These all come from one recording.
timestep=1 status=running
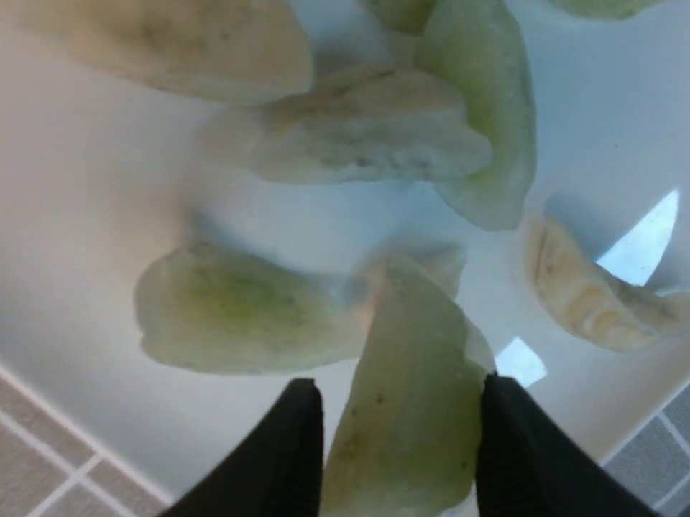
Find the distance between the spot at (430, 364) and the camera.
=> 5.1 inches.
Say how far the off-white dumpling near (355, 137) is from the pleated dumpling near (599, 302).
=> 3.1 inches.
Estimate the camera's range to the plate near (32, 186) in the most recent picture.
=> 6.3 inches.
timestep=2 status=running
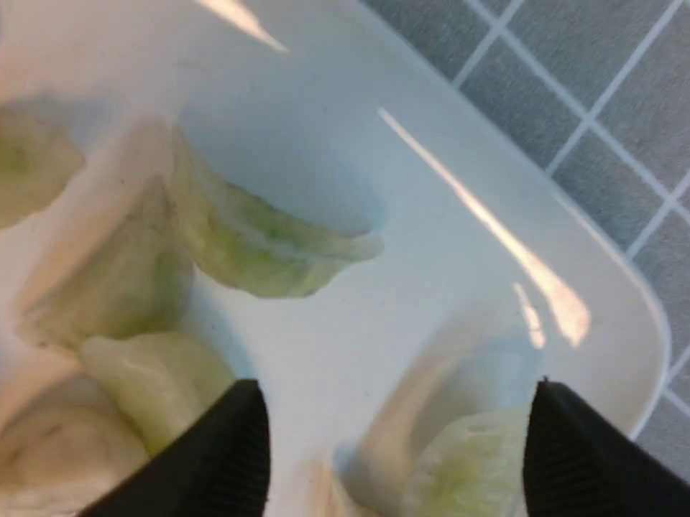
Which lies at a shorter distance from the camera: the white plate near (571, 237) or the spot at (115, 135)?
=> The spot at (115, 135).
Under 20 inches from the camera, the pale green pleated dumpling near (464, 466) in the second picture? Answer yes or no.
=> Yes.
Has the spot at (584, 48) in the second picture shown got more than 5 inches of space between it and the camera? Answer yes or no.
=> Yes.
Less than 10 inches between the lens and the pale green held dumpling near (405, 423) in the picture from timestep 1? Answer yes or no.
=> Yes.
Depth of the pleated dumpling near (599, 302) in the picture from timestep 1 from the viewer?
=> 6.7 inches.
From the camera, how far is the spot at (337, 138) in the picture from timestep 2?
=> 6.9 inches.
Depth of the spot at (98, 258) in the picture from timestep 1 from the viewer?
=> 6.5 inches.
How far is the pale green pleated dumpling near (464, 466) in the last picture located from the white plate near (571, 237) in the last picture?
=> 3.0 inches.
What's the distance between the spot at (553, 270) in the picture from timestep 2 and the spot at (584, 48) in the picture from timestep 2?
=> 2.7 inches.
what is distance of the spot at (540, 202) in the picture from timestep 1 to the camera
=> 7.3 inches.
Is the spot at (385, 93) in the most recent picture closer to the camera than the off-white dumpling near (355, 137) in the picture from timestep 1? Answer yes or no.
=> No.
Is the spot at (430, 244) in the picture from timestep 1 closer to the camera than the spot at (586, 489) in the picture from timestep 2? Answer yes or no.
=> No.
